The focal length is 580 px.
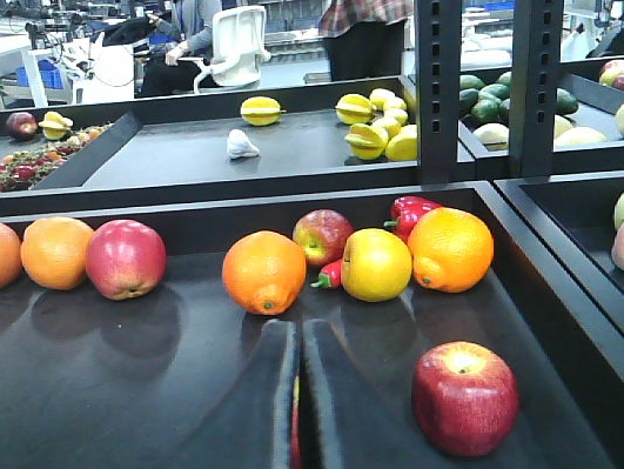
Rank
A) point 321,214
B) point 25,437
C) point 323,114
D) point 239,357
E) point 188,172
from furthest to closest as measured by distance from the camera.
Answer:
point 323,114 → point 188,172 → point 321,214 → point 239,357 → point 25,437

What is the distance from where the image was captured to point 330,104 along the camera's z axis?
61.77 inches

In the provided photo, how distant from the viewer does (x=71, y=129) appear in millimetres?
1579

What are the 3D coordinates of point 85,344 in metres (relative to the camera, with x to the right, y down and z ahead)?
(-0.250, 0.122, 0.647)

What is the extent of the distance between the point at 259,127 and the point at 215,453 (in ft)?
4.74

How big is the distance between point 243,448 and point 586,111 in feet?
4.80

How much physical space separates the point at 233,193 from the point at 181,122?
2.485 feet

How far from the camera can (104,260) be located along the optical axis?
699 millimetres

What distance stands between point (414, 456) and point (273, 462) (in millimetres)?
17

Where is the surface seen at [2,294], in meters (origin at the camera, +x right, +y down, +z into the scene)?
(-0.410, 0.079, 0.776)

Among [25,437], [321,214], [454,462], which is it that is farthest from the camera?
[321,214]

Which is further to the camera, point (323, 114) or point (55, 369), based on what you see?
point (323, 114)

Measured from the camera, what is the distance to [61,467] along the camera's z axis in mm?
484

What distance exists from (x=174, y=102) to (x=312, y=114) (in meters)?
0.37

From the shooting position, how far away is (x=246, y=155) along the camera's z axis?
1.24 m

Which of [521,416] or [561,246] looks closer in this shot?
[521,416]

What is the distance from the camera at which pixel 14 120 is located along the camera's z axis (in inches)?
59.63

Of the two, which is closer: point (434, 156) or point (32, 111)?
point (434, 156)

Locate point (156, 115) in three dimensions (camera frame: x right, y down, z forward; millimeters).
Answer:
(-422, -324, 1582)

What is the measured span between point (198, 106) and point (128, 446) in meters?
1.21

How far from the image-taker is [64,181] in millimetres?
1120

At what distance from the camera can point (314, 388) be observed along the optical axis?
0.301 ft

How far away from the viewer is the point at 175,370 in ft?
1.94
